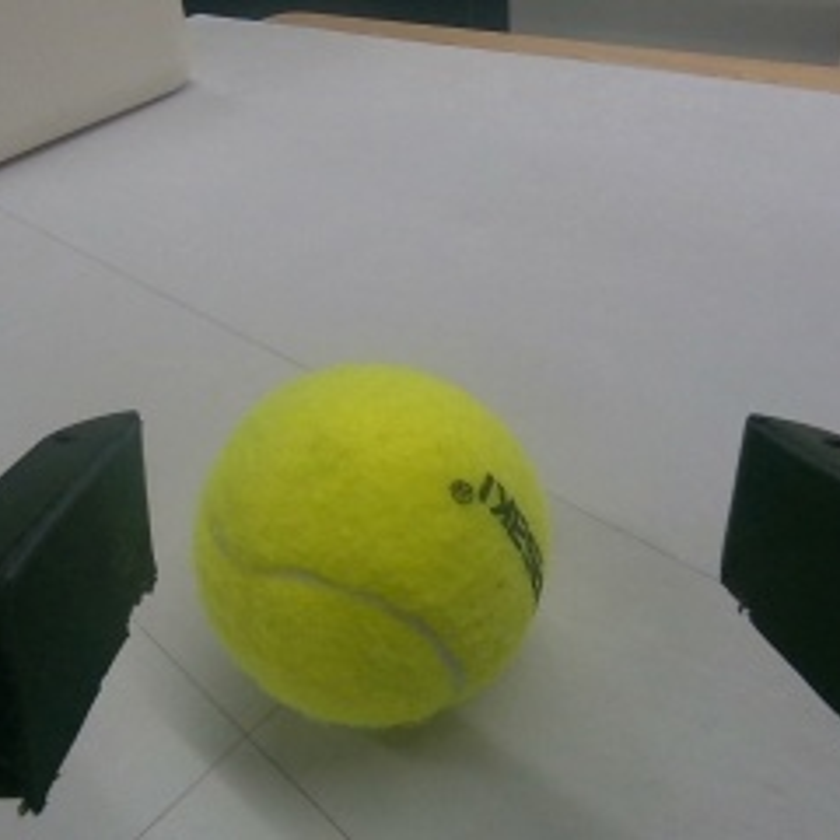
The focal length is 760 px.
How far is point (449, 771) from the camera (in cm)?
14.6
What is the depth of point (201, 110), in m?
0.457
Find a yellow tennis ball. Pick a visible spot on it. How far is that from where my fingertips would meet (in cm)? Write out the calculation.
Where the fingertips would meet: pixel (426, 463), depth ≈ 11.2 cm
Yellow tennis ball: pixel (369, 540), depth ≈ 11.6 cm
Forward = object depth - fingertip depth = 11.6 - 11.2 = 0.4 cm
Right of the fingertips ≈ -0.8 cm
Down from the fingertips ≈ 1.2 cm
Distance = sqrt(forward^2 + right^2 + down^2) = sqrt(0.4^2 + (-0.8)^2 + 1.2^2) = 1.5 cm
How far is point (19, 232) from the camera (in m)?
0.357
